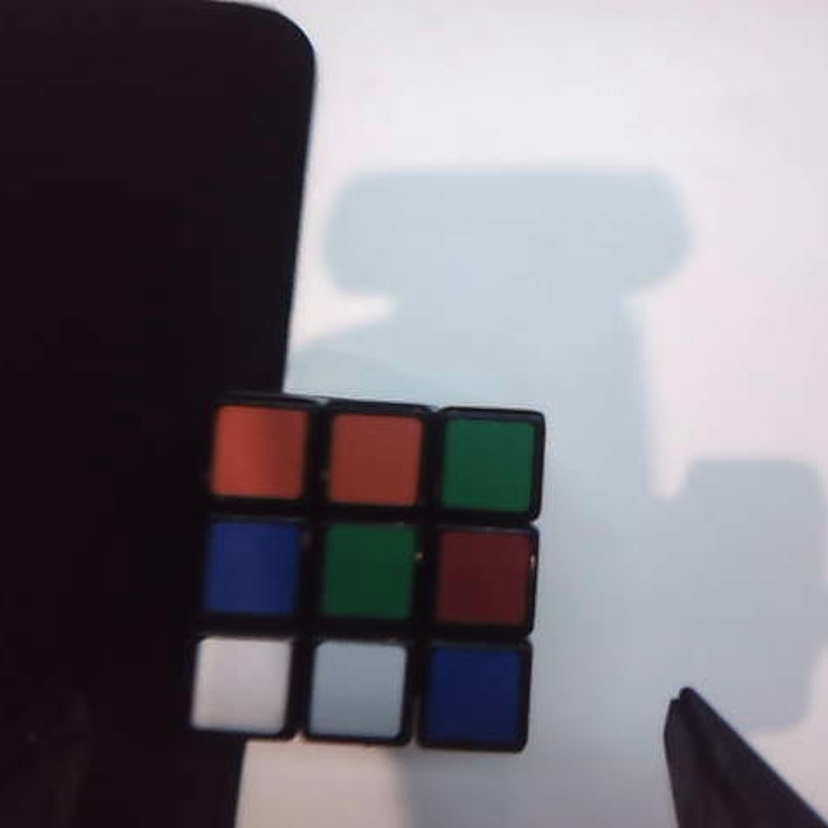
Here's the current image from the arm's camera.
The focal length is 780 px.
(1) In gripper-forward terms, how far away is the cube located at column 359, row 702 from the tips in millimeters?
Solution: 22 mm
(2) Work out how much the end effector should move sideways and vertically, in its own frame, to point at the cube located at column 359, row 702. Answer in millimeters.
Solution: left by 7 mm, down by 26 mm
